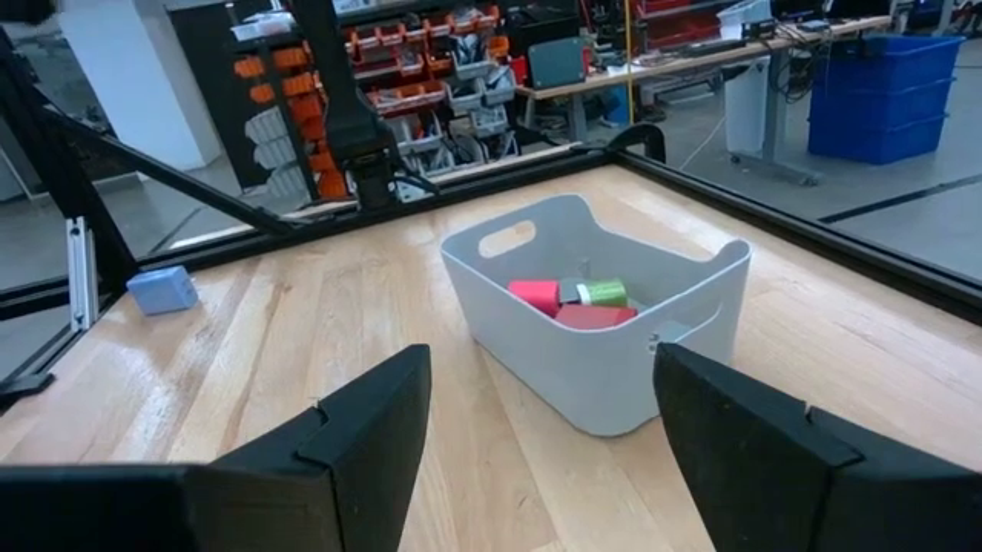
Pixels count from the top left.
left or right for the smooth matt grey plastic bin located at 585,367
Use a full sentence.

In this image, the smooth matt grey plastic bin located at 585,367 sits on the gripper's right.

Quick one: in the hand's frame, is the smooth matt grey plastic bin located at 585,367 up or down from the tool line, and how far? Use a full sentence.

In the gripper's frame, the vertical correction needed to align with the smooth matt grey plastic bin located at 585,367 is 7.7cm down.

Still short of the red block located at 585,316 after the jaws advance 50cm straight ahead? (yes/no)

no

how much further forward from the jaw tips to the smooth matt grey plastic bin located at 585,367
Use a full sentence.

The forward distance from the fingertips along the tool axis to the smooth matt grey plastic bin located at 585,367 is 13.0cm.

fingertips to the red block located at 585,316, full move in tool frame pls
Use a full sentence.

In the tool frame, the offset from the fingertips to the red block located at 585,316 is 5.5cm right, 9.3cm down and 22.8cm forward.

